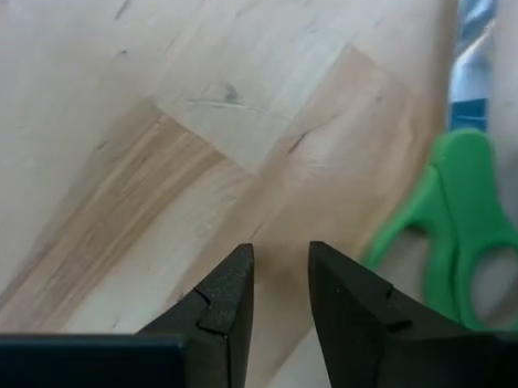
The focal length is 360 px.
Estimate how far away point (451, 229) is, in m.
0.106
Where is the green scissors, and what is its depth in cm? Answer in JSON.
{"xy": [452, 208], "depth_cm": 10.4}
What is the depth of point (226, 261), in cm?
9.1
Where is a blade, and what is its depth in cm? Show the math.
Position in the image: (472, 67)
Endpoints: (453, 60), (491, 63)
Span in the image = sqrt((491 - 453)^2 + (63 - 60)^2) = 38 px
True span: about 1.2 cm
Depth = focal length * true span / span in the image = 360 * 1.2 / 38 = 11.4 cm
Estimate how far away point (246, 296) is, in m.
0.080
